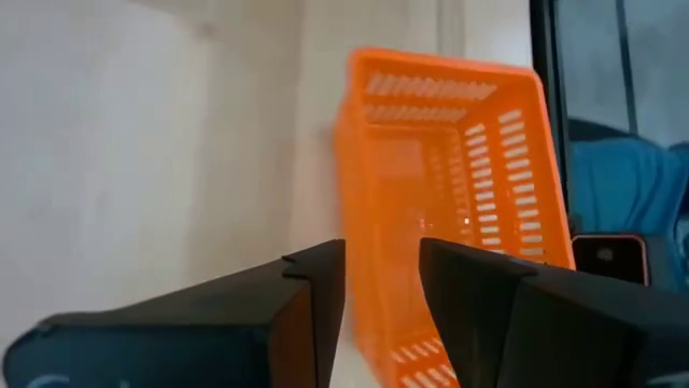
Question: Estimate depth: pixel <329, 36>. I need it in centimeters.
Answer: 24.3 centimeters

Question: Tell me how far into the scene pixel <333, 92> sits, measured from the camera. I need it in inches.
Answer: 9.1 inches

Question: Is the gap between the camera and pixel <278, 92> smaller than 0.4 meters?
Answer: Yes

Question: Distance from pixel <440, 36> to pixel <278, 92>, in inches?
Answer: 6.1 inches

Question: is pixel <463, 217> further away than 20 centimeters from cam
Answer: Yes

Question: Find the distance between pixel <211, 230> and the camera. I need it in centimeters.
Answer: 17.6 centimeters

